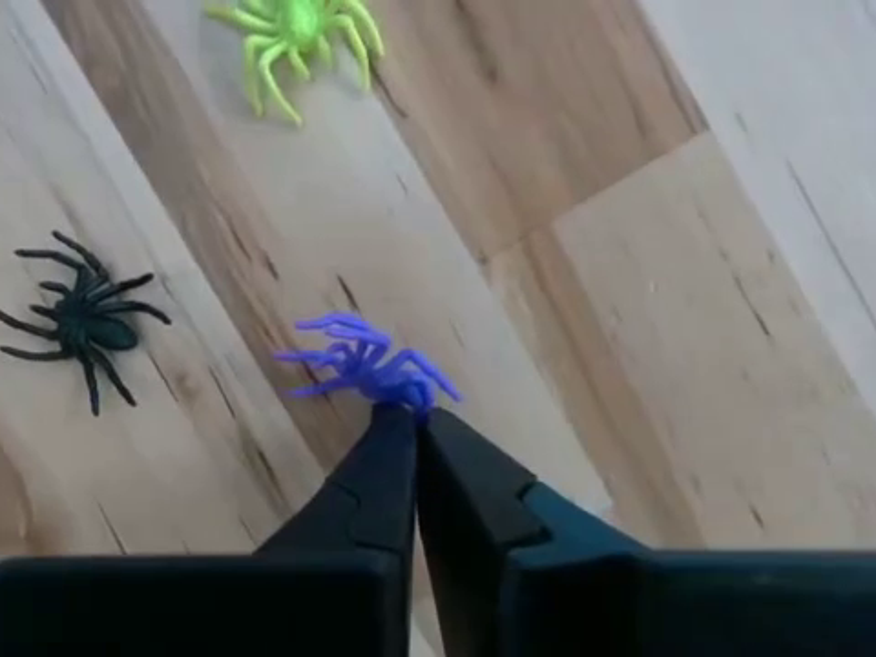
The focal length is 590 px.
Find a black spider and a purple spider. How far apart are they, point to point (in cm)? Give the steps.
Black spider: at (77, 320), depth ≈ 9.1 cm
Purple spider: at (364, 367), depth ≈ 8.9 cm
Offset in the image plane ≈ 4.5 cm
Depth offset = 9.1 - 8.9 = 0.2 cm
Straight-line distance = sqrt(offset in the image plane^2 + depth offset^2) = sqrt(4.5^2 + 0.2^2) = 4.5 cm
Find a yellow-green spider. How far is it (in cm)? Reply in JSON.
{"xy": [296, 30], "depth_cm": 8.1}
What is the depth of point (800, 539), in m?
0.088
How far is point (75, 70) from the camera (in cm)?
8.5
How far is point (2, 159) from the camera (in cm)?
8.8
